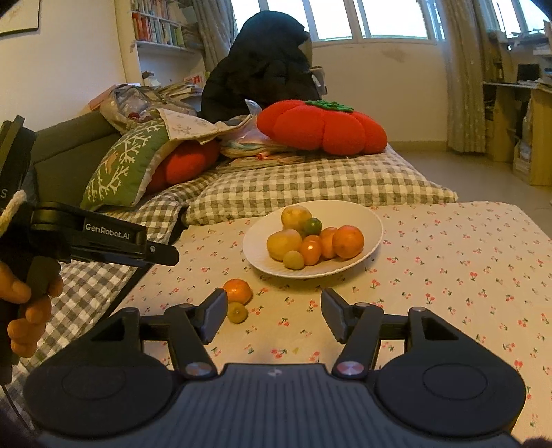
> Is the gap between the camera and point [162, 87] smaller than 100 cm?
no
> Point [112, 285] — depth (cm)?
The estimated depth of point [112, 285] from the camera is 37.8 cm.
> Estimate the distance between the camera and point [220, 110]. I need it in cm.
From where the picture was taken, point [220, 110] is about 117.2 cm away.
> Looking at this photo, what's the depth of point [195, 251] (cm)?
The depth at point [195, 251] is 48.9 cm.
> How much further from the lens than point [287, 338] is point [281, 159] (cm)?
Subtracting the depth of point [287, 338] from that of point [281, 159] gives 39.0 cm.
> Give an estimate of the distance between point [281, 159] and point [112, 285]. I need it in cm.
Taking depth into account, point [281, 159] and point [112, 285] are 50.6 cm apart.
